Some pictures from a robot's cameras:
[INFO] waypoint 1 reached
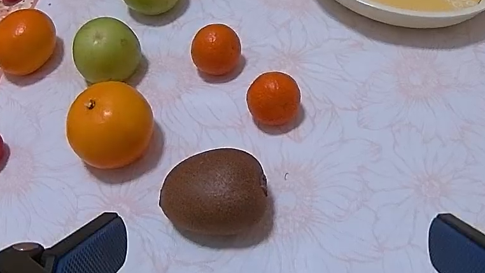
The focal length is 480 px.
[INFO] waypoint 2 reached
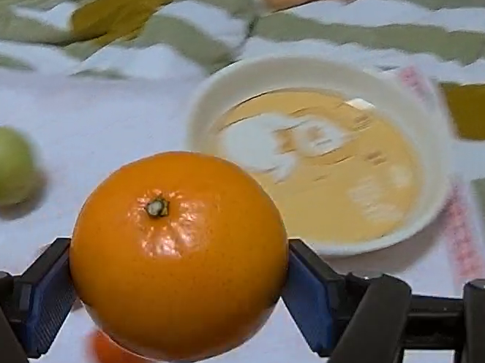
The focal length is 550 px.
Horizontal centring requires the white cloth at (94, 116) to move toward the right.
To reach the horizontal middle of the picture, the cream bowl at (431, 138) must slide left.
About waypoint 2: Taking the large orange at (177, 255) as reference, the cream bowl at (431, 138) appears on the right side in the photo.
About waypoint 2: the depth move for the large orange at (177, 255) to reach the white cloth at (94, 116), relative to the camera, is farther
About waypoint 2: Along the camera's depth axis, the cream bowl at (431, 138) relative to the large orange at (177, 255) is farther.
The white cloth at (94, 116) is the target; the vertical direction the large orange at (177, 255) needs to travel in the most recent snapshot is up.
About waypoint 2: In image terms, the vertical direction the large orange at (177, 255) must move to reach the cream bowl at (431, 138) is up.
